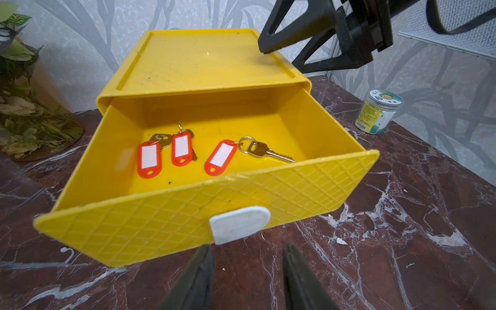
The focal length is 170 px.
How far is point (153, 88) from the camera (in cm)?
15.6
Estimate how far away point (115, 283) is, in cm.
24.1
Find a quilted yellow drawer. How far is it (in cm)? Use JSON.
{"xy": [161, 214], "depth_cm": 9.7}
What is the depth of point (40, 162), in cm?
38.3
